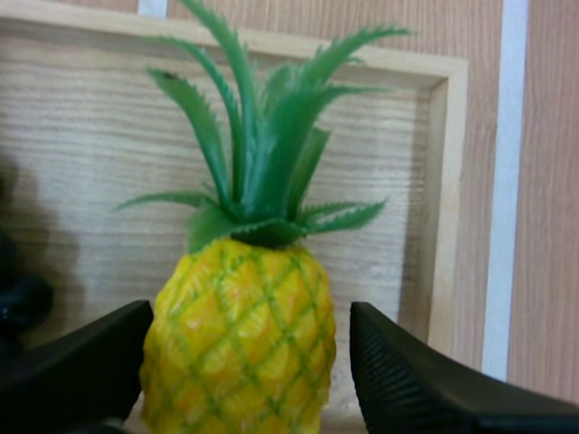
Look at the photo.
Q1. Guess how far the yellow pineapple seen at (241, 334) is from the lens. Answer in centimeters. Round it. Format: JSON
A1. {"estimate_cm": 8}

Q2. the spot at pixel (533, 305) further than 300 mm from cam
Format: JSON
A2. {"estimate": false}

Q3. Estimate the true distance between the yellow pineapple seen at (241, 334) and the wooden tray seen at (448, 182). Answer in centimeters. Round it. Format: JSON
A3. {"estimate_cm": 10}

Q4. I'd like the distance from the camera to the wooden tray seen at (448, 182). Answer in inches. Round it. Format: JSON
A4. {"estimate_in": 5}

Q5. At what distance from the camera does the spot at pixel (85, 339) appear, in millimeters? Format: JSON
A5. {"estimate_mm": 81}

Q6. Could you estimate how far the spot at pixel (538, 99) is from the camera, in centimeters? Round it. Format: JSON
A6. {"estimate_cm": 16}

